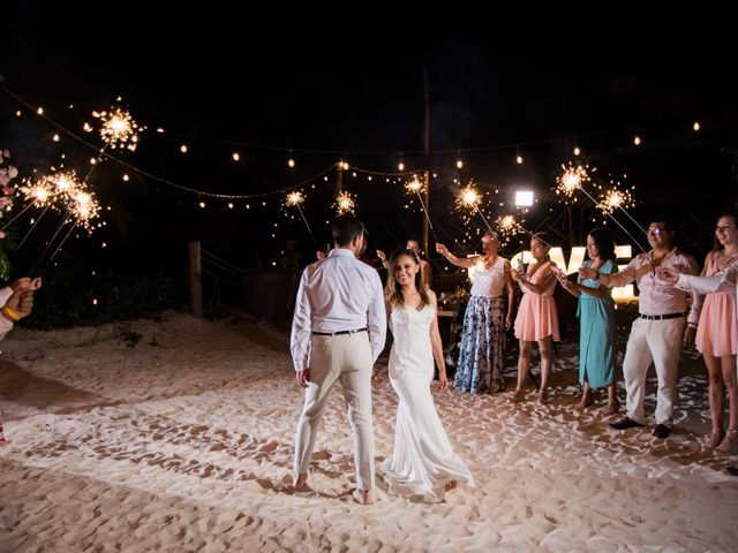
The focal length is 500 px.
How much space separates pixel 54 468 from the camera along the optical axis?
163 inches

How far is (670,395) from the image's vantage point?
4.68 meters

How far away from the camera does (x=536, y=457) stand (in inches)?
170

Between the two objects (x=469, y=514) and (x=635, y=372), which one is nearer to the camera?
(x=469, y=514)

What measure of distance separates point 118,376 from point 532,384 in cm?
605

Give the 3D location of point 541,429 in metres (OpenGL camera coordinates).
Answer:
(1.75, -1.55, -5.06)

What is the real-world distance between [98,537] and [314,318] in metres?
1.91

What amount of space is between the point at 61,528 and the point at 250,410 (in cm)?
268

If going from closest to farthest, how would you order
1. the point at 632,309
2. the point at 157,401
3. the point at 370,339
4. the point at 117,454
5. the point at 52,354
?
1. the point at 370,339
2. the point at 117,454
3. the point at 157,401
4. the point at 52,354
5. the point at 632,309

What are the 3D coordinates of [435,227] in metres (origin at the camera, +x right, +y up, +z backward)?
(2.50, 1.85, -18.78)

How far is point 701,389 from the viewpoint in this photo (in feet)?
20.8

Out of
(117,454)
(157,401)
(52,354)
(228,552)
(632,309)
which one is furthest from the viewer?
(632,309)

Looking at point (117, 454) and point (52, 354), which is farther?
point (52, 354)

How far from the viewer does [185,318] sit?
1170 cm

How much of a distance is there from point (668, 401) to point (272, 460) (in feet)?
12.1

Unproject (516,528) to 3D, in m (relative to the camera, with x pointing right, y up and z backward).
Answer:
(0.93, -1.60, -3.17)

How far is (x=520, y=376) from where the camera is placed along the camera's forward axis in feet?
19.8

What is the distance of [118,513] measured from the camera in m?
3.38

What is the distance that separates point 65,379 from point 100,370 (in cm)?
62

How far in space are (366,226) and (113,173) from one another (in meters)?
8.89

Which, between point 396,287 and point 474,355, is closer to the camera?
point 396,287

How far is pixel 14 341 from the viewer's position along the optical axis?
8.99 metres

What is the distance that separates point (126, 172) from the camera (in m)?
14.0
